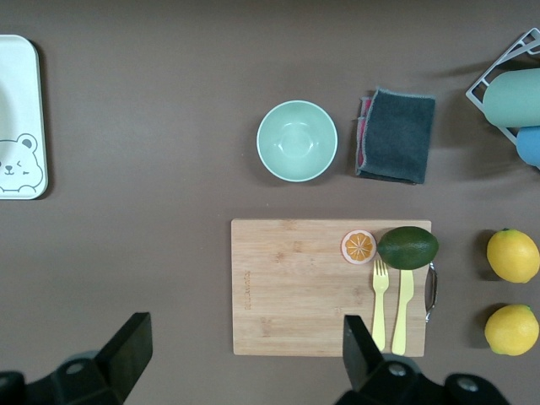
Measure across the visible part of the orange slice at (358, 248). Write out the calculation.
Real size ~ 5.6 cm
Opposite edges: (358, 229), (358, 263)
Size in the image = 263 - 229 = 34 px
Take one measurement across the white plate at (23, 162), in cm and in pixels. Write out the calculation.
Real size ~ 26.4 cm
Opposite edges: (23, 38), (23, 198)
Size in the image = 198 - 38 = 160 px
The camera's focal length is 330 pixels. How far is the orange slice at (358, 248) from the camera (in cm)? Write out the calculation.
Distance = focal length * real size / size in the image = 330 * 5.6 / 34 = 54.4 cm
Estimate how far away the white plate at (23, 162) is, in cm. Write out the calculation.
Distance = focal length * real size / size in the image = 330 * 26.4 / 160 = 54.5 cm
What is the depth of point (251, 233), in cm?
54.3
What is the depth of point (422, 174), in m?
0.52
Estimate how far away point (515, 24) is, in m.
0.51
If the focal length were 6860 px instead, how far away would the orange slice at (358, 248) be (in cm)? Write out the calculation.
Distance = focal length * real size / size in the image = 6860 * 5.6 / 34 = 1129.9 cm
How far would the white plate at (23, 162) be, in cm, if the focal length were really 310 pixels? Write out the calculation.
Distance = focal length * real size / size in the image = 310 * 26.4 / 160 = 51.1 cm
